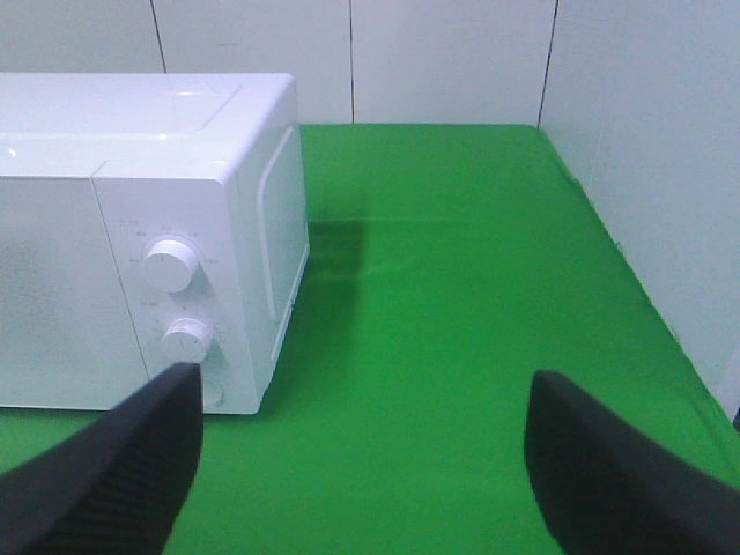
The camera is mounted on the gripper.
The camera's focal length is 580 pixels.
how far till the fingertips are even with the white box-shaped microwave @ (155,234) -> 12.3 inches in the pointing direction.
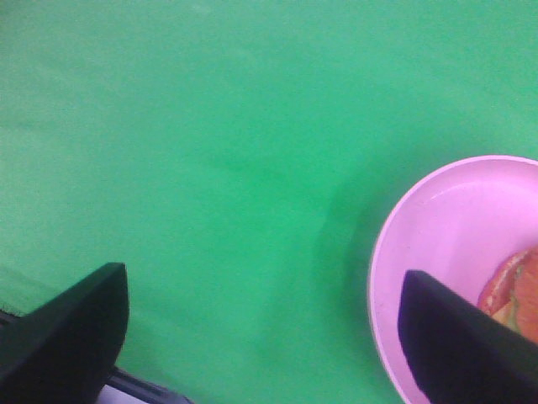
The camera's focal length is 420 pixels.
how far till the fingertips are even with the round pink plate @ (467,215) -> 7.4 inches in the pointing direction.
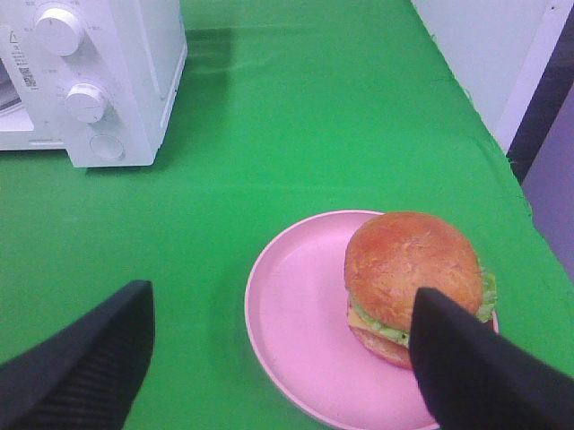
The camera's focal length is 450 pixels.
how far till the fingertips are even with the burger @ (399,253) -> 7.5 inches in the pointing direction.
